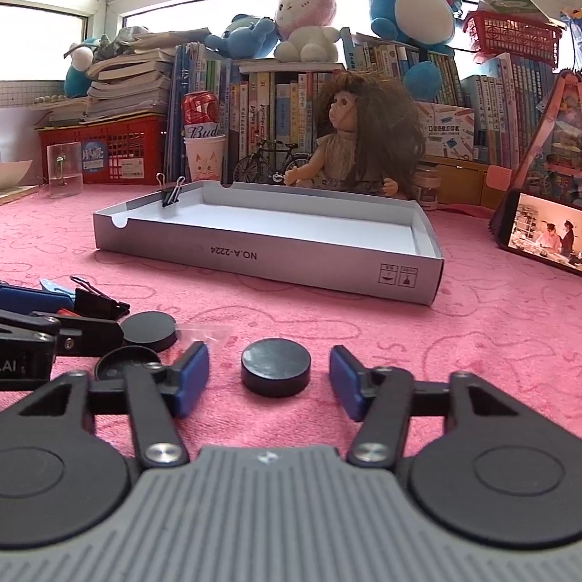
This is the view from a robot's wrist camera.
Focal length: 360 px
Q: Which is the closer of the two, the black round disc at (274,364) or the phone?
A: the black round disc
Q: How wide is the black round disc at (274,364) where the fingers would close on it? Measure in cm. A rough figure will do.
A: roughly 3 centimeters
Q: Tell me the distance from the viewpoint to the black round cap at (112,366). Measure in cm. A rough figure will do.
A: roughly 15 centimeters
